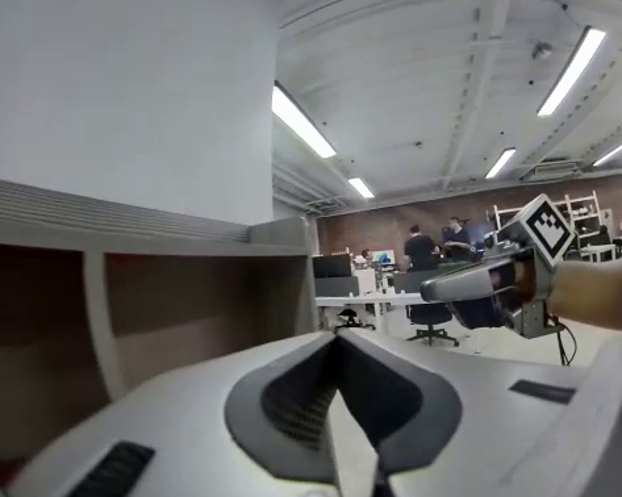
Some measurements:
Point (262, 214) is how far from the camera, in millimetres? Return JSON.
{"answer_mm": 413}
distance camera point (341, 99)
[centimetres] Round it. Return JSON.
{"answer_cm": 179}
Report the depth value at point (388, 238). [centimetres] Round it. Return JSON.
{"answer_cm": 482}
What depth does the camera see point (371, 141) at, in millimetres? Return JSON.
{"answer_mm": 2627}
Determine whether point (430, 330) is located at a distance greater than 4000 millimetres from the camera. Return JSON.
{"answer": false}
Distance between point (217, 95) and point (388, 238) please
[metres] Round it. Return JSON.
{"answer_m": 5.01}
